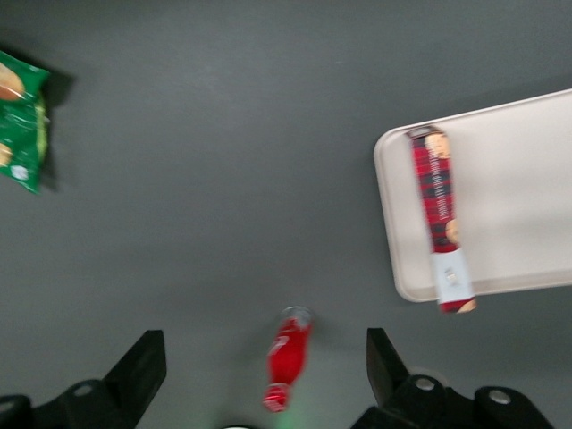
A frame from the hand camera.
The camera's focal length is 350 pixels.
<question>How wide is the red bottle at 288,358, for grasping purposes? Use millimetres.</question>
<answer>about 50mm</answer>
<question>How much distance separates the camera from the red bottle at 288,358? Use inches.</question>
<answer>about 17.7in</answer>
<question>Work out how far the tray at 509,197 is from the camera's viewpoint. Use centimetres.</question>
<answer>about 47.1cm</answer>
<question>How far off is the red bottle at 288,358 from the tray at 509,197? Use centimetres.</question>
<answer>about 37.0cm</answer>
